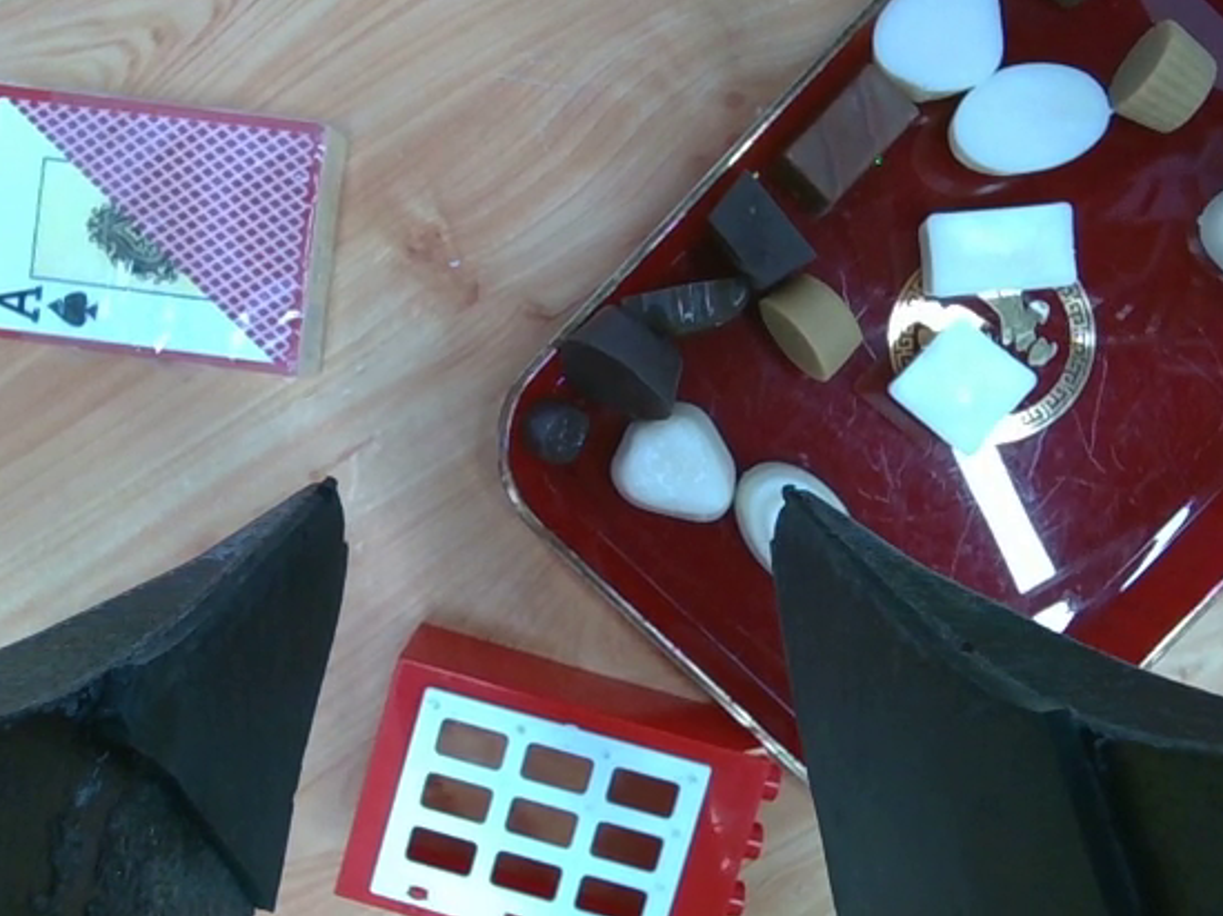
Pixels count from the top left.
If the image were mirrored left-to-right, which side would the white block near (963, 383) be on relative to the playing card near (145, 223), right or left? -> left
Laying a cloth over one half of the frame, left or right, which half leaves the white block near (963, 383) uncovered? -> left
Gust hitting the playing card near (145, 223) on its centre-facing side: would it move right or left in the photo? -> left
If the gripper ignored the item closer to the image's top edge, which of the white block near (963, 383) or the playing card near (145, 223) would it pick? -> the white block
